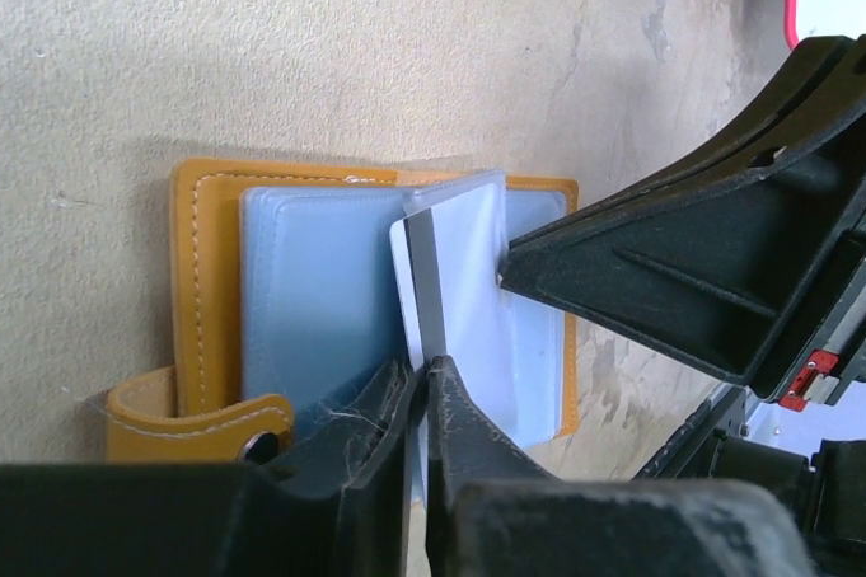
Should the end effector go left or right so it's aligned with the card holder at (186, 430)? Use a full sentence. Answer: The lateral correction needed for the card holder at (186, 430) is to the left.
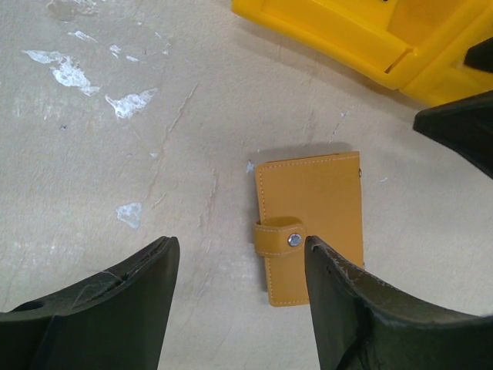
Should the end effector go left or right so it's aligned with the wallet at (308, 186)? Use a full sentence. Answer: The lateral correction needed for the wallet is to the right.
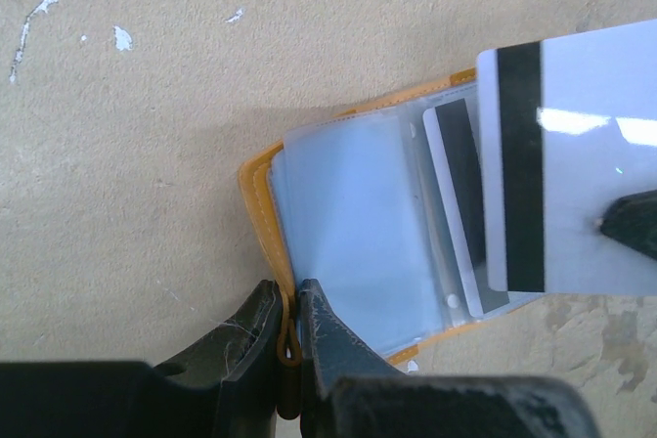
Should the end effector go left or right so it's aligned with the probably slick card at (585, 92)? Use a full sentence. Answer: The lateral correction needed for the probably slick card at (585, 92) is to the right.
